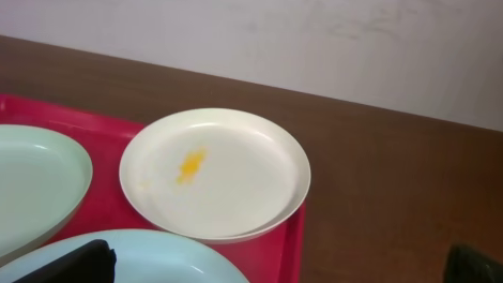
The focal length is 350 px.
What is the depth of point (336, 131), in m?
0.520
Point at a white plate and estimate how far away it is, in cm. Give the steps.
Location: (214, 172)
Edge pixels: (126, 148), (302, 199)
Size in pixels = √((302 - 126)² + (199 - 148)²) = 183 px
Real size ≈ 18.3 cm
Depth = focal length · real size / size in pixels = 350 · 18.3 / 183 = 35.0 cm
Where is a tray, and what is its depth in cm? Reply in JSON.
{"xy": [264, 256], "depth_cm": 29.4}
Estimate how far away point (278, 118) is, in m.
0.524
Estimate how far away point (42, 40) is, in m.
0.619
